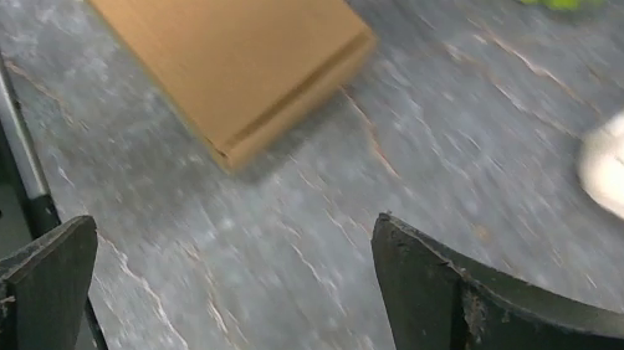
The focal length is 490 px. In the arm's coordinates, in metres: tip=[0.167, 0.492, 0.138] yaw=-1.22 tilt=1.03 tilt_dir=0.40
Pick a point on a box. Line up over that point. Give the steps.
Box: pixel (244, 35)
Where the gripper would land: (253, 233)
Error right in the image: about 0.000 m
Error up in the image: about 0.090 m
Image right, in the arm's axes = (cos(yaw), sin(yaw)) = (cos(-1.22), sin(-1.22)) = (0.344, -0.939)
Image up, in the arm's axes = (-sin(yaw), cos(yaw)) = (0.939, 0.344)
Move = error right * image right + error up * image up = 0.000 * (0.344, -0.939) + 0.090 * (0.939, 0.344) = (0.085, 0.031) m
Target = tip + move = (0.167, 0.492) + (0.085, 0.031) = (0.252, 0.523) m
Length of the move = sqrt(0.085^2 + 0.031^2) = 0.090 m
Lined up before moving (within 0.02 m)? 0.090 >= 0.02, so no
